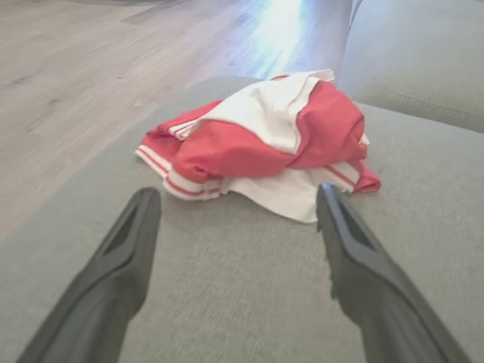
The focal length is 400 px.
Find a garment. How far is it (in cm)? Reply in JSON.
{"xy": [267, 143], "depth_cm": 29.3}
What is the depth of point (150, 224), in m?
0.095
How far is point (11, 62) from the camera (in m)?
1.286
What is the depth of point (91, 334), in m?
0.067
